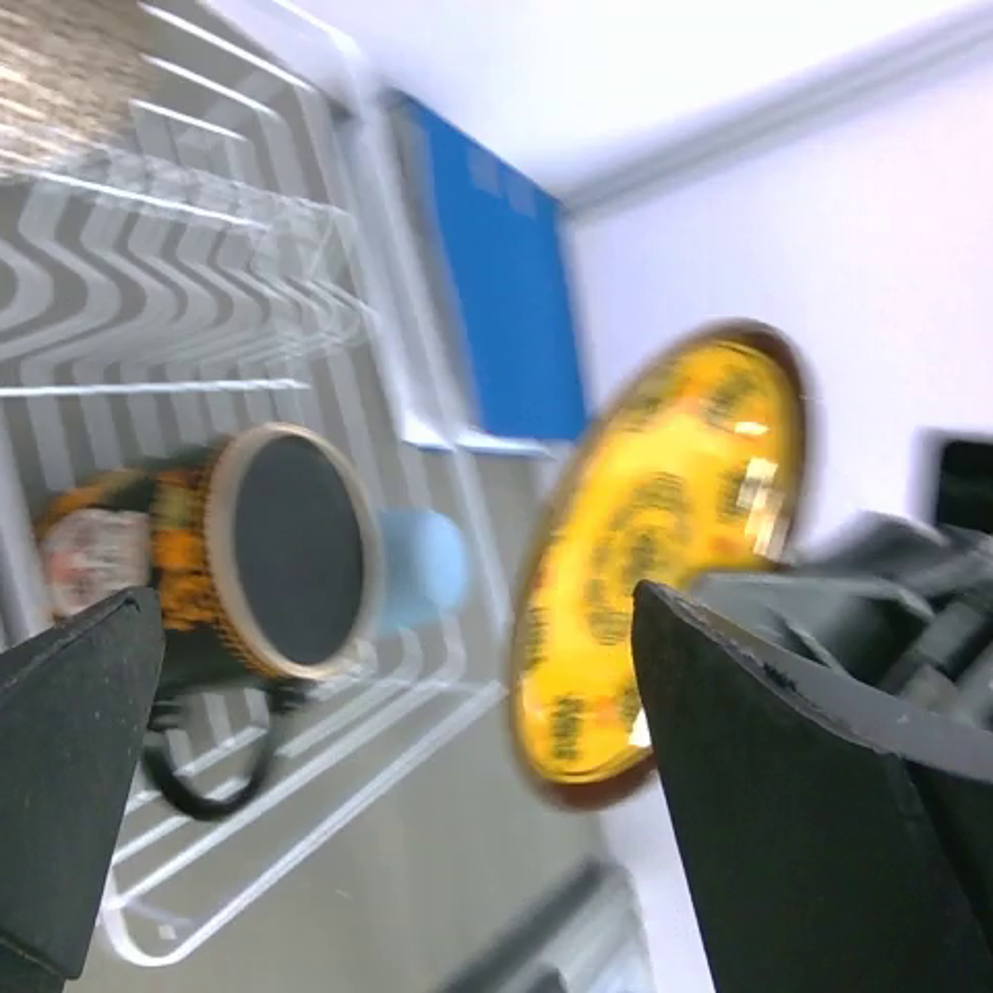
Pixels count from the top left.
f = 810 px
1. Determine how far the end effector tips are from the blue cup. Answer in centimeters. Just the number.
26.3
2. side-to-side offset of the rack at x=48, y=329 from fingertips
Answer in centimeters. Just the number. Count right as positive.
-17.0
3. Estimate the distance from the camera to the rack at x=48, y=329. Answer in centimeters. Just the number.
39.7
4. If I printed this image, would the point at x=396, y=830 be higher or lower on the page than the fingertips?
lower
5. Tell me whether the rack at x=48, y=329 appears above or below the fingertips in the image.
above
